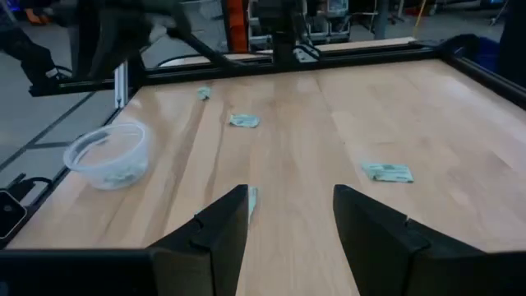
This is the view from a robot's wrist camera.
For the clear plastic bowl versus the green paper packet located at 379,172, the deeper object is the clear plastic bowl.
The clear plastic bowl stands 5 cm high.
